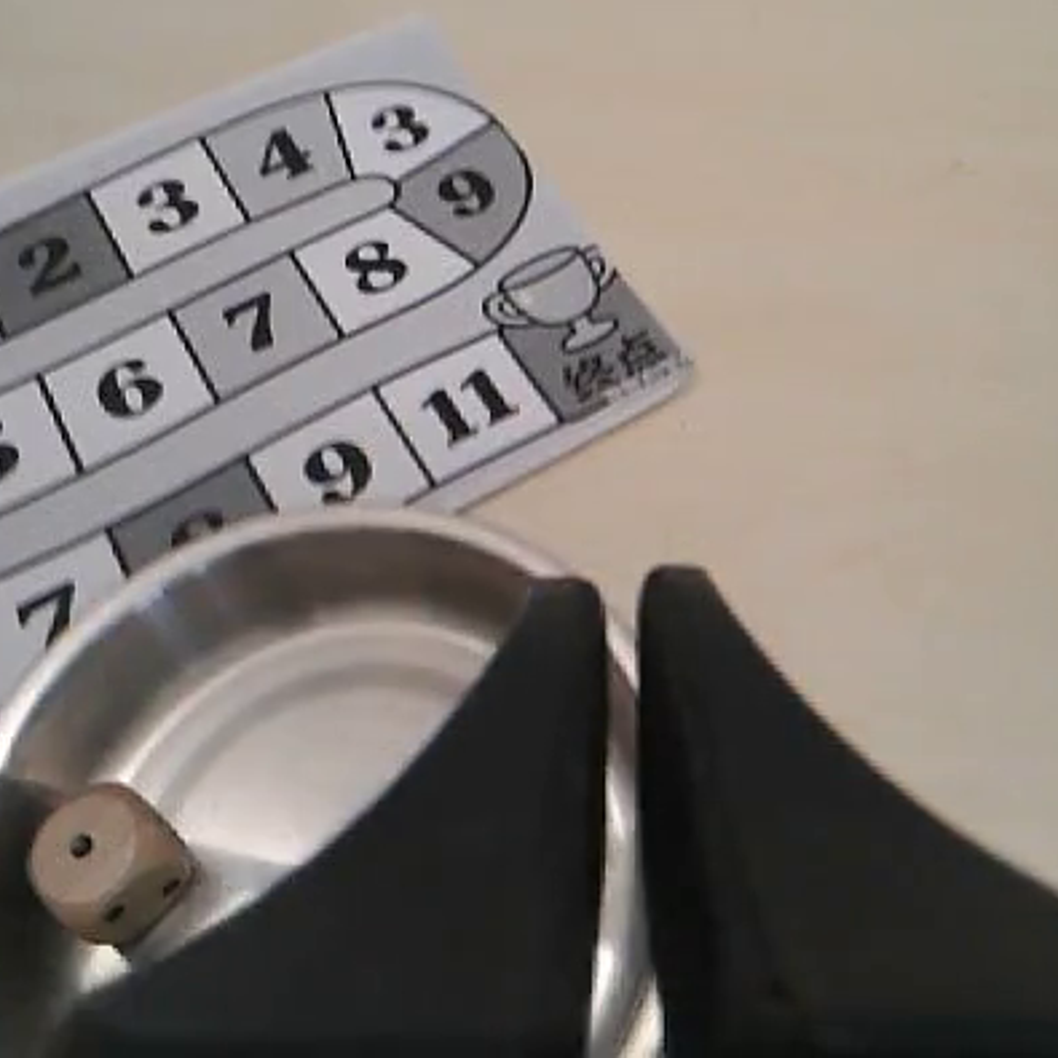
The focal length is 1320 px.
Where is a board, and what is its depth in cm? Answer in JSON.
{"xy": [145, 365], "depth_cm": 44.5}
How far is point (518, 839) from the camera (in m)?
0.073
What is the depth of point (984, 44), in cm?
51.3
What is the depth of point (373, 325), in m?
0.449
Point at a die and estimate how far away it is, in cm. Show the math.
Position in the image: (105, 866)
Edge pixels: (57, 809), (156, 922)
Apparent span = sqrt((156 - 57)^2 + (922 - 809)^2) = 150 px
Real span: about 3.8 cm
Distance = focal length * real span / apparent span = 1320 * 3.8 / 150 = 33.4 cm
